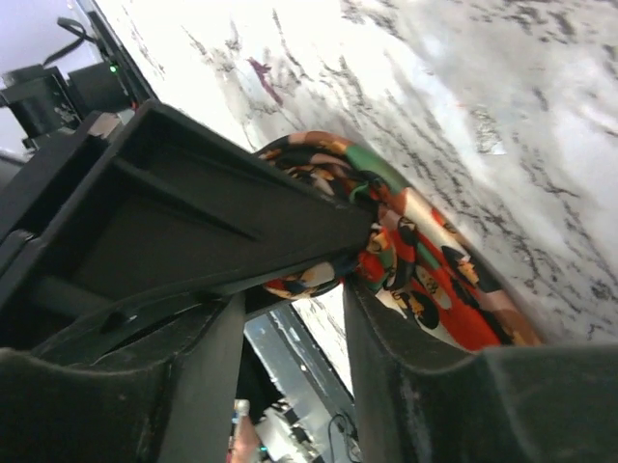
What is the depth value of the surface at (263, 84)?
17.2 cm
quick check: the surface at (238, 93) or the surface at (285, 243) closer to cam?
the surface at (285, 243)
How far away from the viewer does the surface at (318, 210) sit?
12.8 cm
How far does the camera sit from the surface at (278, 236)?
12.2 cm
